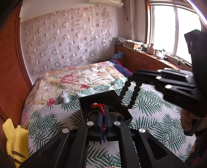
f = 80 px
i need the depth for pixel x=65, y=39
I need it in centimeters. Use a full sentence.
Pixel x=65, y=39 is at a depth of 142 centimeters.

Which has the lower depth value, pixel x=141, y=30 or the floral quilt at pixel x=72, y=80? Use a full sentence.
In the comparison between pixel x=141, y=30 and the floral quilt at pixel x=72, y=80, the closer to the camera is the floral quilt at pixel x=72, y=80.

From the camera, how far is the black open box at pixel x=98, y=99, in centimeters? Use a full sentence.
Measured from the camera, the black open box at pixel x=98, y=99 is 27 centimeters away.

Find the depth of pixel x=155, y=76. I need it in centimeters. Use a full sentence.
Pixel x=155, y=76 lies at roughly 10 centimeters from the camera.

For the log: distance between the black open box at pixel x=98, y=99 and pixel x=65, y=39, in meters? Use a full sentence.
The Euclidean distance from the black open box at pixel x=98, y=99 to pixel x=65, y=39 measures 1.84 meters.

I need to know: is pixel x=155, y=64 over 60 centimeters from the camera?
yep

